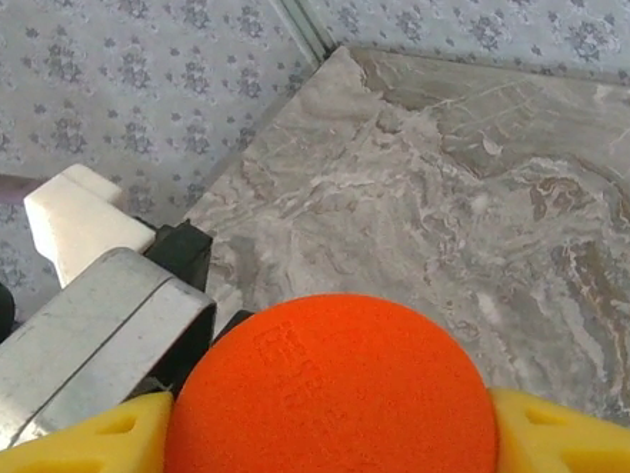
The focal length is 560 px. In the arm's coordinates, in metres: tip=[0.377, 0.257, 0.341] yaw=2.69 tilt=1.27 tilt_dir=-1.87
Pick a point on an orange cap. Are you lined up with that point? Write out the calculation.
Orange cap: pixel (333, 429)
Where the gripper would land if it went straight down: (331, 423)
Gap right in the image ≈ 0.007 m
Gap up in the image ≈ -0.009 m
Image right, in the arm's axes = (cos(yaw), sin(yaw)) = (cos(2.69), sin(2.69)) = (-0.900, 0.436)
Image up, in the arm's axes = (-sin(yaw), cos(yaw)) = (-0.436, -0.900)
Move = gap right × image right + gap up × image up = 0.007 × (-0.900, 0.436) + (-0.009) × (-0.436, -0.900) = (-0.002, 0.011) m
Goal = tip + move = (0.377, 0.257) + (-0.002, 0.011) = (0.375, 0.268) m
Distance to move = √((-0.002)² + 0.011²) = 0.011 m
Lined up (within 0.02 m)? 0.011 < 0.02, so yes
